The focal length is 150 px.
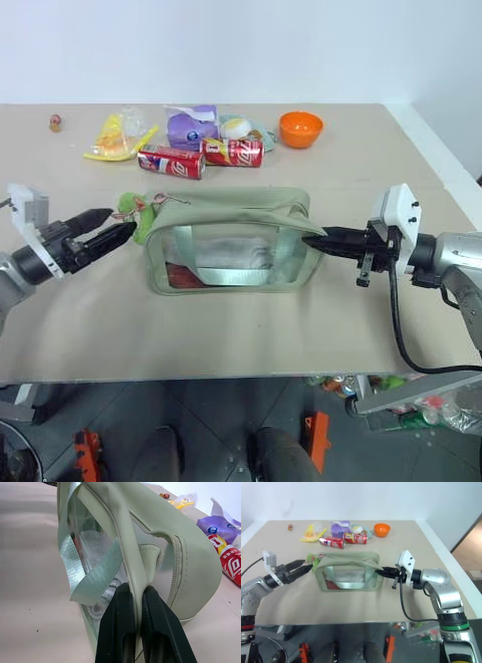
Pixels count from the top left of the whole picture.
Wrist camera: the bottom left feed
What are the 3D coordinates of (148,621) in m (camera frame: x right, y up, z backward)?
(0.013, -0.021, -0.064)

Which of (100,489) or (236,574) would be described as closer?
(100,489)

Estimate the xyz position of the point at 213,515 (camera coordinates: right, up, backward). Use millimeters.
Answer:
(267, 160, -411)

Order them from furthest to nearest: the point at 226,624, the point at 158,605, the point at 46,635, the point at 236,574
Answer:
the point at 236,574
the point at 226,624
the point at 46,635
the point at 158,605

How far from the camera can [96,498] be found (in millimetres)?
127

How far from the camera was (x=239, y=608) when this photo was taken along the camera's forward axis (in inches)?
11.35

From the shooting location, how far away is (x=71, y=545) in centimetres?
19.5

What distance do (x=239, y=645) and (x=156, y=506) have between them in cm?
25.6

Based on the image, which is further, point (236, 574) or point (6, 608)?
point (236, 574)

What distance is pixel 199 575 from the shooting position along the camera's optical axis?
9.8cm

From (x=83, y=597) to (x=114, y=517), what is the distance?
73 mm

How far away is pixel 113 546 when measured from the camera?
0.327ft

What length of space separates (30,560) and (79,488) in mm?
176

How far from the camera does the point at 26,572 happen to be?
0.796 ft

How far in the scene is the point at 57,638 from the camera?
0.180 meters

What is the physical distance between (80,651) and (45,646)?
0.040 m

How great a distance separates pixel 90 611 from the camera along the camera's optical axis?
0.194 m

